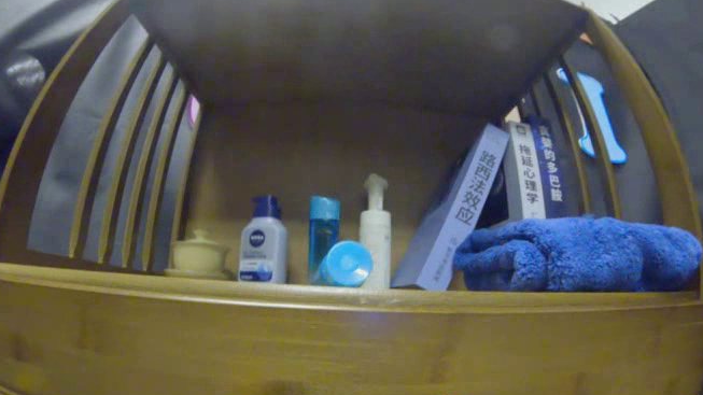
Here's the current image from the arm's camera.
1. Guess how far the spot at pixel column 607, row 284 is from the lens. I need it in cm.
16.5 centimetres
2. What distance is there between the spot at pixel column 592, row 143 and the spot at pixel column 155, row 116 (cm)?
58.1 centimetres
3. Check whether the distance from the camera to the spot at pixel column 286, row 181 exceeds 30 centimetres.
yep
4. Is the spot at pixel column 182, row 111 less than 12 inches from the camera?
nope
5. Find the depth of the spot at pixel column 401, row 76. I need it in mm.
547 millimetres
